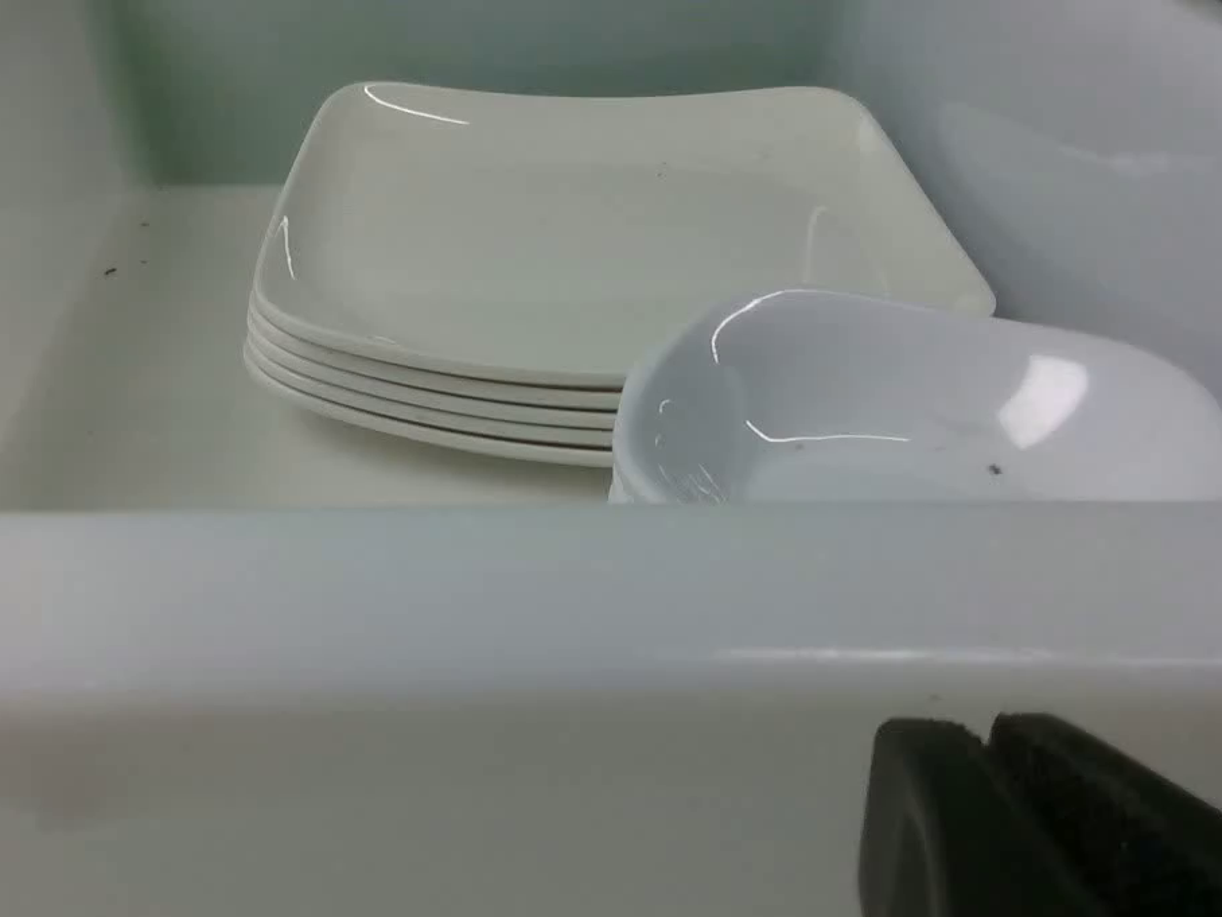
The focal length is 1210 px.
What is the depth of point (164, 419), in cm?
42.9
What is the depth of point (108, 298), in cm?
50.2
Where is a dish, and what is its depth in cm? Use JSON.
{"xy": [509, 230], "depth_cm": 47.1}
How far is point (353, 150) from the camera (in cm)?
50.4
